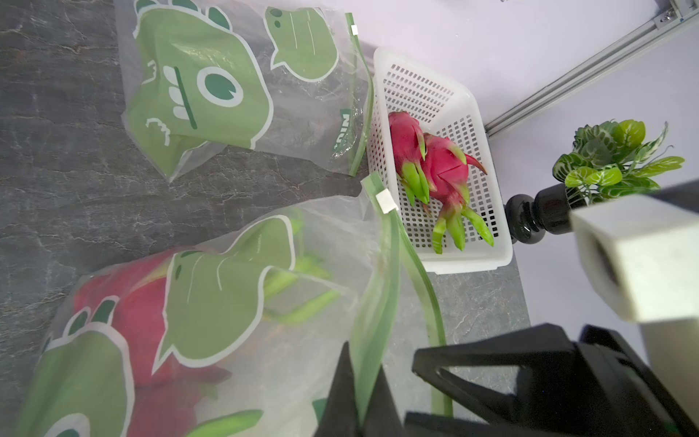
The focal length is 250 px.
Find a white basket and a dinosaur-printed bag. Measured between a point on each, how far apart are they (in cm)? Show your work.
White basket: at (411, 88), depth ≈ 48.4 cm
Dinosaur-printed bag: at (251, 76), depth ≈ 28.2 cm
Gap in the image plane ≈ 24.7 cm
Depth gap = 48.4 − 28.2 = 20.2 cm
Total distance = √(gap in the image plane² + depth gap²) = √(24.7² + 20.2²) = 31.9 cm
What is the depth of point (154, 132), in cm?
22.8
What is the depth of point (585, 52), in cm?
55.6
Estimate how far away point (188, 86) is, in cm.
24.4
